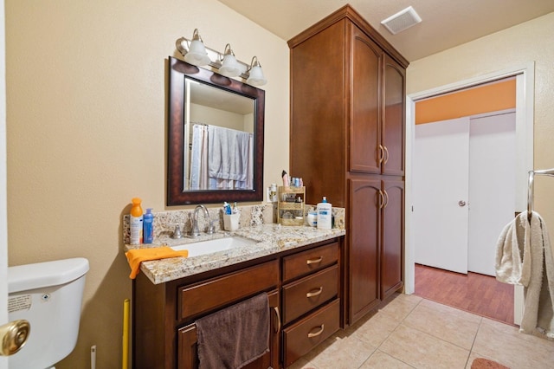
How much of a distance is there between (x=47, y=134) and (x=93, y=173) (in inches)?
9.6

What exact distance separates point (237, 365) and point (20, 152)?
4.39 feet

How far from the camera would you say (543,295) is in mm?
1089

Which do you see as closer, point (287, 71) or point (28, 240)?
point (28, 240)

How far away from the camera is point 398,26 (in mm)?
1856

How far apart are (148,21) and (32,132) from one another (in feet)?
2.74

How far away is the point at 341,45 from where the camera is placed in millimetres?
1721

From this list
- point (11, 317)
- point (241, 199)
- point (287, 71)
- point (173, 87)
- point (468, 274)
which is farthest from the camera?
point (468, 274)

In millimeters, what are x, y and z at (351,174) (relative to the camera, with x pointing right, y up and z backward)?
(546, 73, -1741)

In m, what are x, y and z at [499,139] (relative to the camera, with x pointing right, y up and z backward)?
(2.63, 0.54, -2.82)

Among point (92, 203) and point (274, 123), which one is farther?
point (274, 123)

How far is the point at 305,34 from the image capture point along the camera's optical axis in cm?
193

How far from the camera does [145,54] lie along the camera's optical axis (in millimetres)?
1349

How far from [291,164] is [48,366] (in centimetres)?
176

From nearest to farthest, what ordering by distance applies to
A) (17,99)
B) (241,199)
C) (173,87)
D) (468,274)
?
(17,99), (173,87), (241,199), (468,274)

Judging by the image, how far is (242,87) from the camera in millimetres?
1723

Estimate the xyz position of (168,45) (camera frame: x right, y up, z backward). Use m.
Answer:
(-0.65, 0.83, -1.42)

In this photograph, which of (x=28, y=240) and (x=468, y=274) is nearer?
(x=28, y=240)

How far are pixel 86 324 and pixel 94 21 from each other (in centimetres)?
152

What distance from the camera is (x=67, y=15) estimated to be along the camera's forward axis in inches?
44.7

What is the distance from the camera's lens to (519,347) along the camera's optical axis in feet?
5.42

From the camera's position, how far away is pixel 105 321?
1240 millimetres

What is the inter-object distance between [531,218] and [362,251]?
3.17ft
